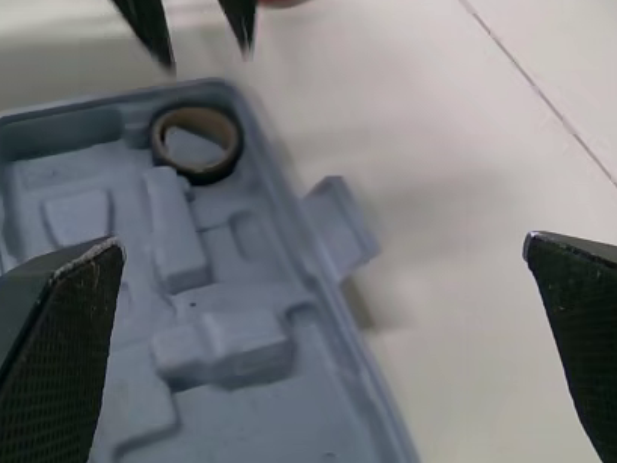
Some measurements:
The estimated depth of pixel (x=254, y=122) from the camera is 27.1 centimetres.
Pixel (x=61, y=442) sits 7.3 centimetres from the camera.
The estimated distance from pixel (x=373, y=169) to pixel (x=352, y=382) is 11.0 centimetres.
